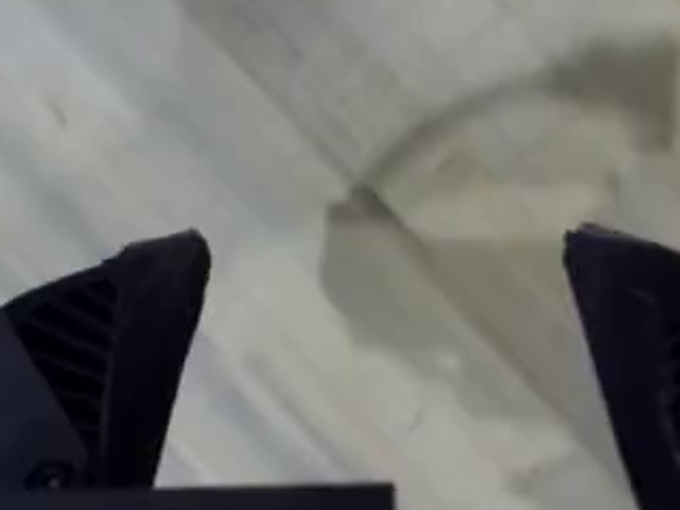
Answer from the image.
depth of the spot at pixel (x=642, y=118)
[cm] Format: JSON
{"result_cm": 27.6}
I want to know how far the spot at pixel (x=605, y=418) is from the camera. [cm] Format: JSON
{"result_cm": 30.8}
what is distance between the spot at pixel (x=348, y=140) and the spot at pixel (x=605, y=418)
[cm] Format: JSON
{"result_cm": 14.9}
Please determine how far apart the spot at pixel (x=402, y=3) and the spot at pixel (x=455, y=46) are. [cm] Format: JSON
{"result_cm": 2.6}
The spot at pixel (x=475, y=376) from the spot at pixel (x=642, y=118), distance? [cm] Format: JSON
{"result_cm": 12.0}
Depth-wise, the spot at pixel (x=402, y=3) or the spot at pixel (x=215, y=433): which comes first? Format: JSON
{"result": "spot at pixel (x=402, y=3)"}
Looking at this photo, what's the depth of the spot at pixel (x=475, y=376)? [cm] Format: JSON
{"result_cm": 31.9}
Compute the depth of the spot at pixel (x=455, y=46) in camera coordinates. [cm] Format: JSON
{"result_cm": 28.8}
